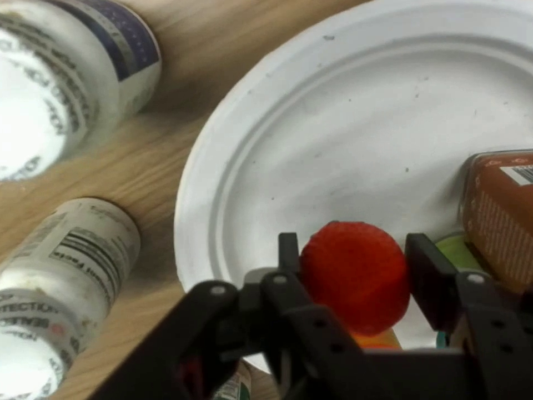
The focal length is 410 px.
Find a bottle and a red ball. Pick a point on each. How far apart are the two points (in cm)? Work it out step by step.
Bottle: pixel (12, 346), depth ~ 13.2 cm
Red ball: pixel (352, 260), depth ~ 14.4 cm
Difference across the image ~ 11.6 cm
Depth difference = 14.4 - 13.2 = 1.2 cm
Total distance = sqrt(difference across the image**2 + depth difference**2) = sqrt(11.6**2 + 1.2**2) = 11.7 cm
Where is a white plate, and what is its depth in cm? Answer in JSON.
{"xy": [419, 82], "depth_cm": 17.4}
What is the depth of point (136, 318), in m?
0.237
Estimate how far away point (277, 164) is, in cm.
19.1
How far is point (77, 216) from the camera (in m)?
0.181
